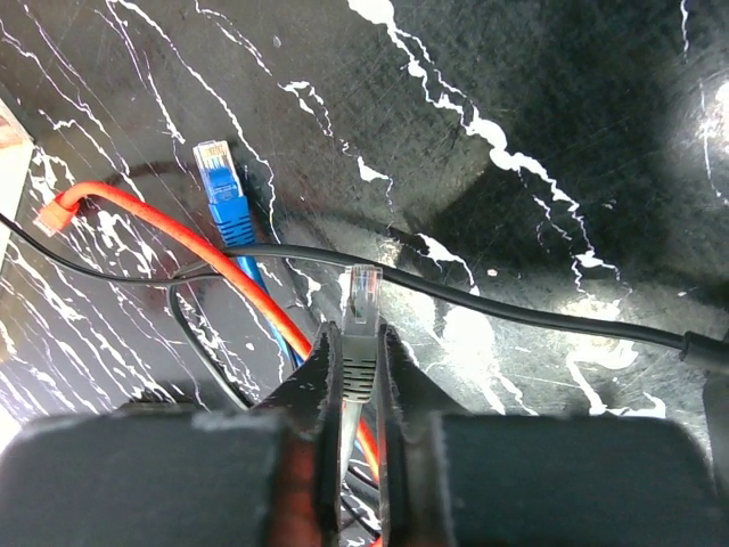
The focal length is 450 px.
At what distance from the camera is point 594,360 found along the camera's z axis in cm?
13.8

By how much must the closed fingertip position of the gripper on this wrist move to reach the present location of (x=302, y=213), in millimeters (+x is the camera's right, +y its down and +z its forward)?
(-23, -44, 18)

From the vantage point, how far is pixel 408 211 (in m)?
0.145

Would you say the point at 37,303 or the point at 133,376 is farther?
the point at 37,303

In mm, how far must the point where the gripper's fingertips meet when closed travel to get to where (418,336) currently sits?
28

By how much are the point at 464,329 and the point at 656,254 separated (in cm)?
6.4

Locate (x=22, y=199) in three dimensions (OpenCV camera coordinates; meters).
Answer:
(-0.216, -0.049, 0.274)

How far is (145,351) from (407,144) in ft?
0.788

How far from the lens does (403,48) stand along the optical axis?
0.121m

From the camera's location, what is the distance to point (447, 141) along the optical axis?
0.128 m

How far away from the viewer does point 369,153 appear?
0.466 feet

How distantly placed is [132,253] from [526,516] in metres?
0.254

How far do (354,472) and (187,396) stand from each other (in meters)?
0.127

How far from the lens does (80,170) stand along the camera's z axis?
227 mm

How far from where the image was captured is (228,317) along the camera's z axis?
0.737 feet

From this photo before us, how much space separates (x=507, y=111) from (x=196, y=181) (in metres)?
0.131

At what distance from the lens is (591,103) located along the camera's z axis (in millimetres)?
106

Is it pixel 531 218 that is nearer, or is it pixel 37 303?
pixel 531 218

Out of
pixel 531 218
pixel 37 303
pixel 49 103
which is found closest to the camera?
pixel 531 218

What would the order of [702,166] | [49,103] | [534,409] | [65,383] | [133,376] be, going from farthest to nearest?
[65,383] > [133,376] > [49,103] > [534,409] > [702,166]

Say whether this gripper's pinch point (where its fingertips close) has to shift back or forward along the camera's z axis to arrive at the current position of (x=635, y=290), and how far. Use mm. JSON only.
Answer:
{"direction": "back", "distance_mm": 27}

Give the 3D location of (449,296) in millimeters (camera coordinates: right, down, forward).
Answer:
(26, 6, 144)

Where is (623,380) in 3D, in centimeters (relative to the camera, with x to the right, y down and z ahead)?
(7.8, 3.1, 13.6)

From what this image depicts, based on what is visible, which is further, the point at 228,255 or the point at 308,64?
the point at 228,255

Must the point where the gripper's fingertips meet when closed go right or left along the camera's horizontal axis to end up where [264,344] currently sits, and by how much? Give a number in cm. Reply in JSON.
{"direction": "left", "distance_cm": 5.0}

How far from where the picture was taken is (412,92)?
0.126m

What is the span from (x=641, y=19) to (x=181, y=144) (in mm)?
161
